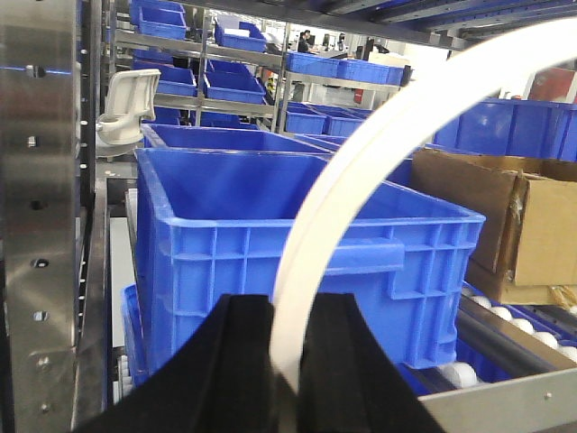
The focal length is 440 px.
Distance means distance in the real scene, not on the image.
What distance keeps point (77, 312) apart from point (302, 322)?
0.363 metres

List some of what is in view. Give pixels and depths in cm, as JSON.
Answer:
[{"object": "cardboard box", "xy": [505, 217], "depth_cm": 64.9}, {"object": "large blue bin", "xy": [271, 244], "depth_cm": 38.1}]

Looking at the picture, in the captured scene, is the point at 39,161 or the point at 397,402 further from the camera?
the point at 39,161

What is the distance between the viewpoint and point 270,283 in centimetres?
39.4

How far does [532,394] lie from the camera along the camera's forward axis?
1.469ft

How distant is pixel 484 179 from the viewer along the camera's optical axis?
27.67 inches

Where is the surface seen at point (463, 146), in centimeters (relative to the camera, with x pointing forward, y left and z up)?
(133.8, -55.5, 15.0)

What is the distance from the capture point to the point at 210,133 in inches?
46.61

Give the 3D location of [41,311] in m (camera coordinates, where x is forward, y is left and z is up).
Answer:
(0.387, 0.204, -0.099)

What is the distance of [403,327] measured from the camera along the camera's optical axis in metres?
0.463

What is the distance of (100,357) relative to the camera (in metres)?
0.415

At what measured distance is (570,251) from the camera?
66.6 centimetres

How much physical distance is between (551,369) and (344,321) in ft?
1.576

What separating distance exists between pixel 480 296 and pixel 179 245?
0.508 meters

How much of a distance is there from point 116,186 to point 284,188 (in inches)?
19.62

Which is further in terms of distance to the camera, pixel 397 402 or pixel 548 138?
pixel 548 138

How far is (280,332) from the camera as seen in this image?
9.8 cm

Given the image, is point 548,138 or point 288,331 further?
point 548,138
